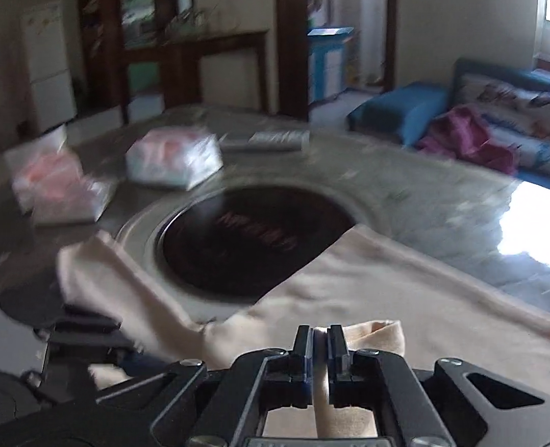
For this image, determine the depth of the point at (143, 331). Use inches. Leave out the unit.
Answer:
11.9
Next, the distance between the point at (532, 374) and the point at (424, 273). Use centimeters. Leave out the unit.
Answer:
14.4
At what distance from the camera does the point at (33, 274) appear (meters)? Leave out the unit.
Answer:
0.387
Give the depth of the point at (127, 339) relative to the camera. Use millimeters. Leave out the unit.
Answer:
222
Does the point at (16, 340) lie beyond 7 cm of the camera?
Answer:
Yes.
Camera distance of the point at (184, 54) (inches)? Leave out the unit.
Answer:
78.7
